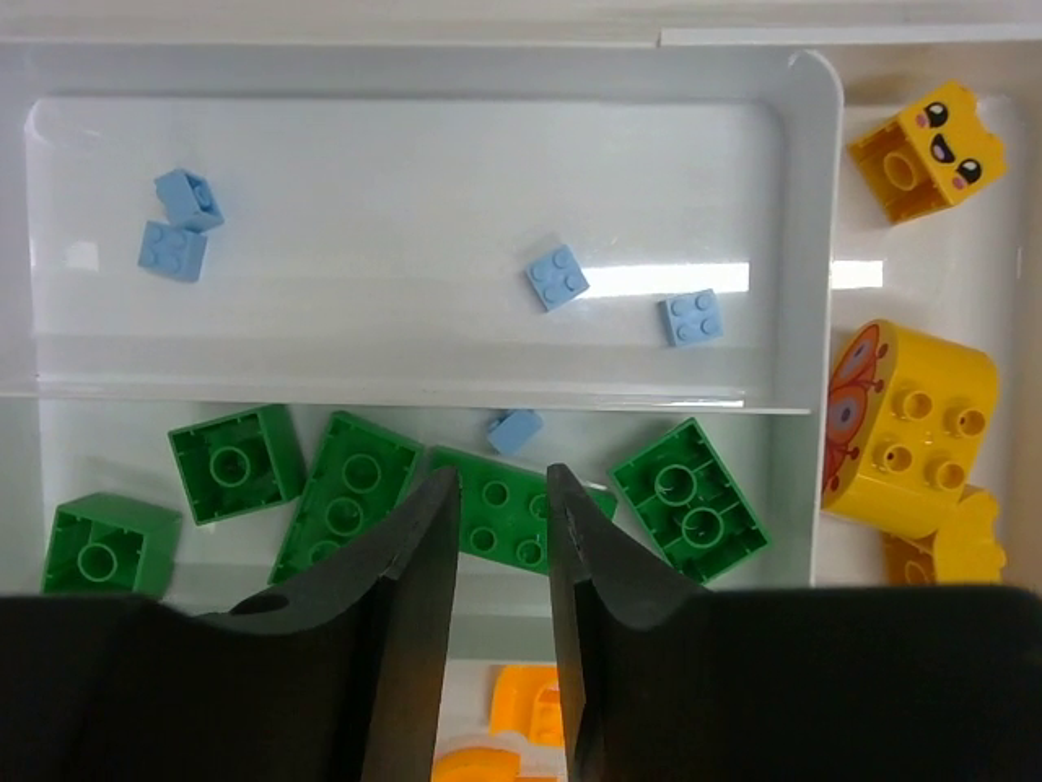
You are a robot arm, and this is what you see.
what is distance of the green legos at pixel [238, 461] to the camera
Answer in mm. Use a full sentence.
The green legos at pixel [238, 461] appears at a camera distance of 209 mm.
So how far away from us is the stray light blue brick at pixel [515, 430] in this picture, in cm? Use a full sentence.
From the lens, the stray light blue brick at pixel [515, 430] is about 21 cm away.
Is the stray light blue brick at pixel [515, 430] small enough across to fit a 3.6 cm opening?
Yes.
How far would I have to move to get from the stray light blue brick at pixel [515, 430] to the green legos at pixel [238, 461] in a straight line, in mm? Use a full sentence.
The stray light blue brick at pixel [515, 430] and the green legos at pixel [238, 461] sit about 91 mm from each other.
